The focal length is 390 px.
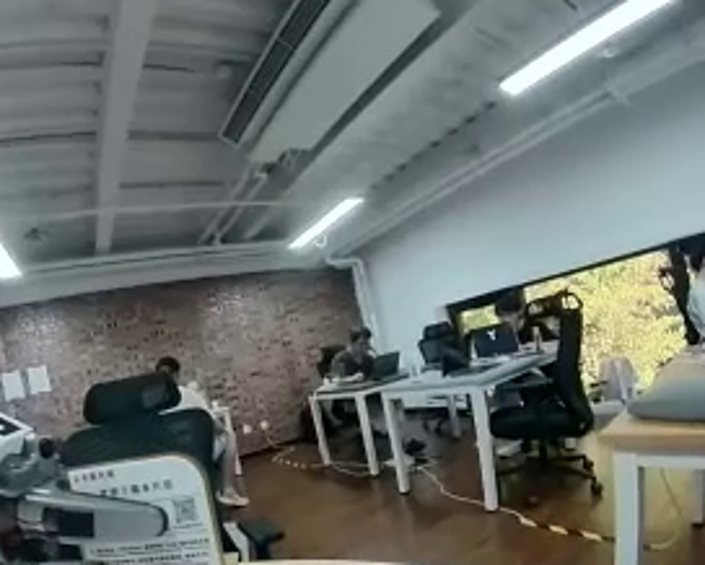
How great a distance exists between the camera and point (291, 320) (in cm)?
500.2

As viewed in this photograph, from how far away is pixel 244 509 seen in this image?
8.340 feet

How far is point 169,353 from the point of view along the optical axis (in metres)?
3.982

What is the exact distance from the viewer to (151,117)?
2.479 meters

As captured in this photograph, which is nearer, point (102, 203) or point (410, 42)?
point (410, 42)

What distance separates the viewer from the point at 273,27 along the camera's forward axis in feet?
7.111

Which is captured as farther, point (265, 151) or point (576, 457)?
point (265, 151)

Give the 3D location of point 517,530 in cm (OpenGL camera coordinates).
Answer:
(86.2, -112.8, -166.8)

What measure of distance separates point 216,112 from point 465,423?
361.0 centimetres

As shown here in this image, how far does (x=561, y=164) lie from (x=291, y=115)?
2440 millimetres

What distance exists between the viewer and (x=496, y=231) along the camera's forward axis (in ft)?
13.626

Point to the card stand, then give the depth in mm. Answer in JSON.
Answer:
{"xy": [164, 563], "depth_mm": 210}

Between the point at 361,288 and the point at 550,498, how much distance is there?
12.504 ft

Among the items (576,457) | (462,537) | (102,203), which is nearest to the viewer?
(462,537)

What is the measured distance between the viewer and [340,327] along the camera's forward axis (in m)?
5.396

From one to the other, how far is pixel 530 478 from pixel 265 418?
309.2 centimetres

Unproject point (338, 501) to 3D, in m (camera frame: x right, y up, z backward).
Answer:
(-0.041, -1.500, -2.468)

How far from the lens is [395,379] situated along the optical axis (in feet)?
10.941
